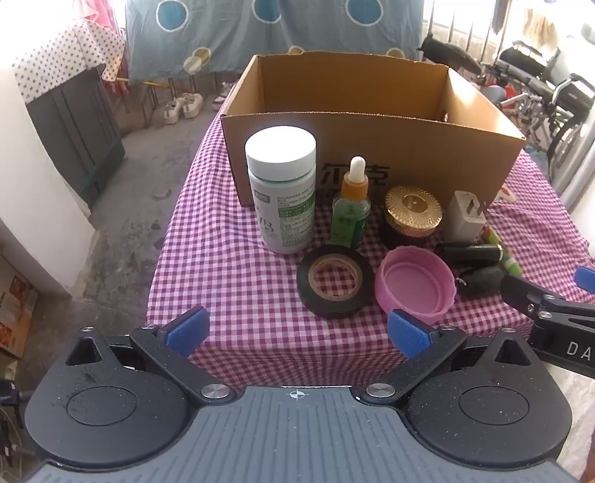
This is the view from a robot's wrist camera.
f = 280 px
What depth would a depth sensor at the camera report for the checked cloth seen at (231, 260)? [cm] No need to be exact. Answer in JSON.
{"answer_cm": 25}
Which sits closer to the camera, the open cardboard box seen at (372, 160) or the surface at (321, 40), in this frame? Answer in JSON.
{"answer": "open cardboard box seen at (372, 160)"}
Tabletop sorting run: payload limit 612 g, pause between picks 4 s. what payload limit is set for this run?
612 g
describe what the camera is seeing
An open gripper with blue pads faces a table with a purple-and-white checked cloth, holding a cardboard box, a white bottle, a dropper bottle, a roll of black tape, a pink round dish and other small items, with a bicycle and shoes in the background.
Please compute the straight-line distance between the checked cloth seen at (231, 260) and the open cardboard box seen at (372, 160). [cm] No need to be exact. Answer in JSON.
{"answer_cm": 16}
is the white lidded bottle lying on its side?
No, it's upright
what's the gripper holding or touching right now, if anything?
Nothing, the jaws are empty
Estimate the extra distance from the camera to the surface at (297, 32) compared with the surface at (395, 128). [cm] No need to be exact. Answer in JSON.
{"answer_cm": 96}
